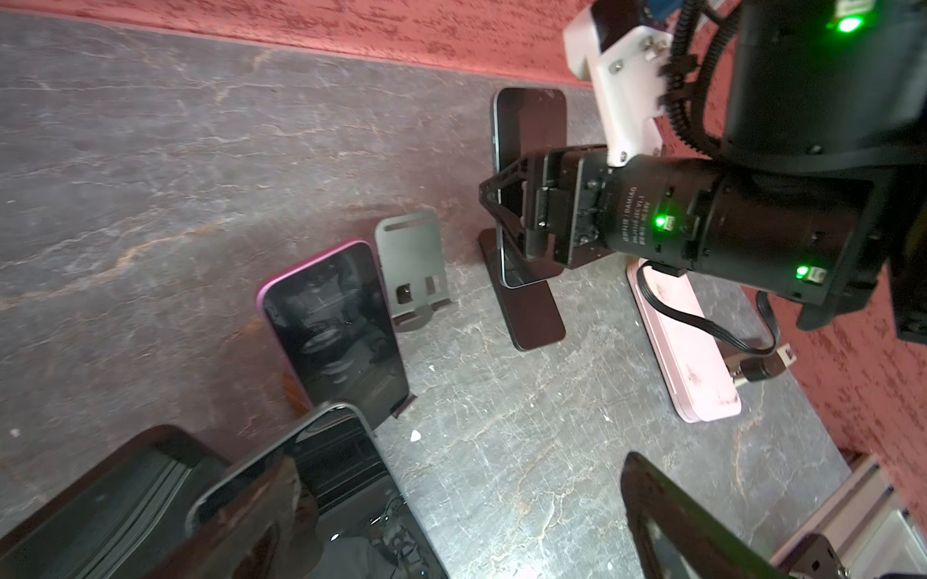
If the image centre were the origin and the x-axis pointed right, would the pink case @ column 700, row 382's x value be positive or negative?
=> Positive
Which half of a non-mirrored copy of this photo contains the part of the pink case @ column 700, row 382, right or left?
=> Right
